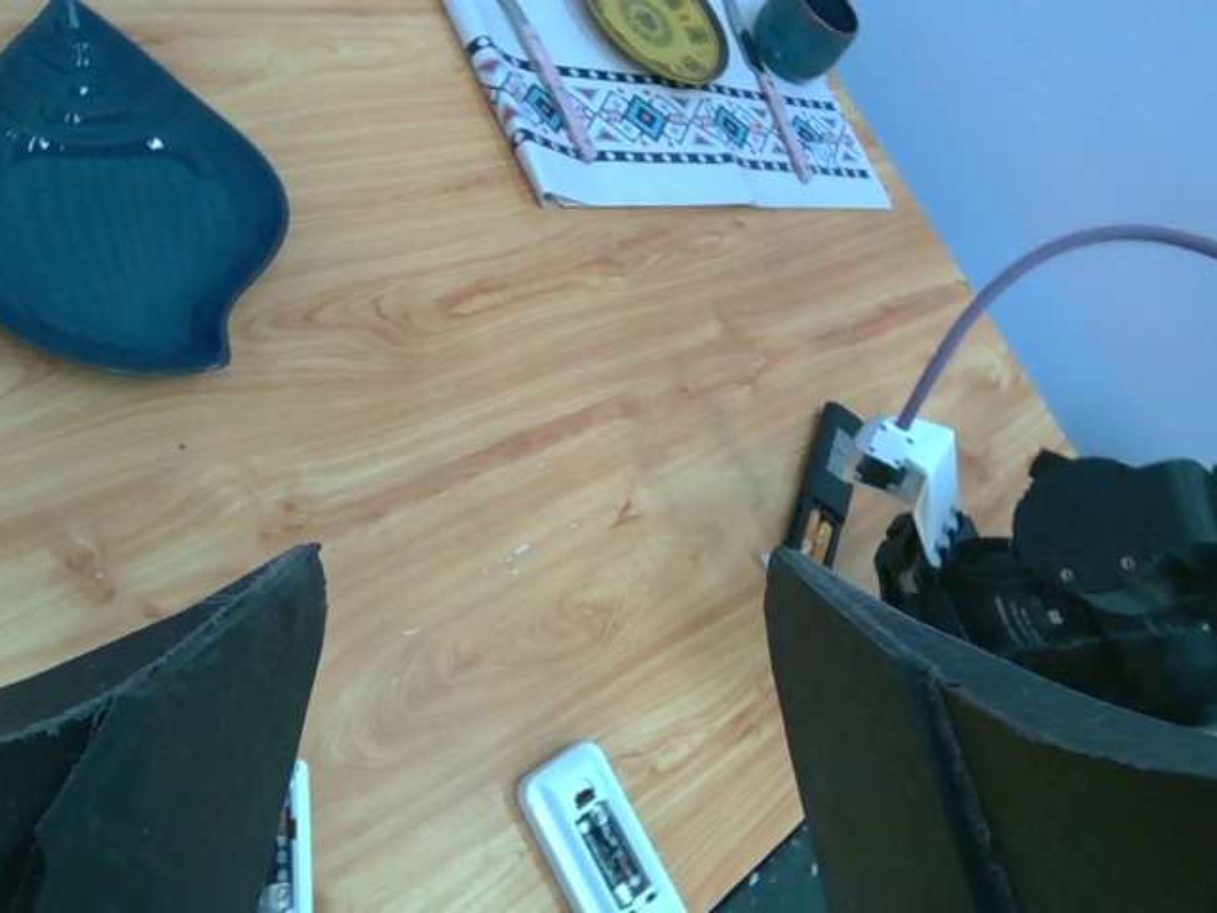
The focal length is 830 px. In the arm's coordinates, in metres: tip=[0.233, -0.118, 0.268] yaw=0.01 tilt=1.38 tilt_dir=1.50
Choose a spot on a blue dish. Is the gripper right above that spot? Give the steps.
Blue dish: pixel (92, 191)
Going straight down, the gripper lands at: (295, 744)
Offset right in the image ≈ -0.140 m
Offset up in the image ≈ 0.245 m
Image right, in the arm's axes = (cos(yaw), sin(yaw)) = (cos(0.01), sin(0.01)) = (1.000, 0.010)
Image up, in the arm's axes = (-sin(yaw), cos(yaw)) = (-0.010, 1.000)
Move = offset right × image right + offset up × image up = -0.140 × (1.000, 0.010) + 0.245 × (-0.010, 1.000) = (-0.142, 0.244) m
New position = tip + move = (0.233, -0.118) + (-0.142, 0.244) = (0.091, 0.126) m
Distance to move = √((-0.142)² + 0.244²) = 0.282 m
Lined up (within 0.02 m)? 0.282 ≥ 0.02, so no
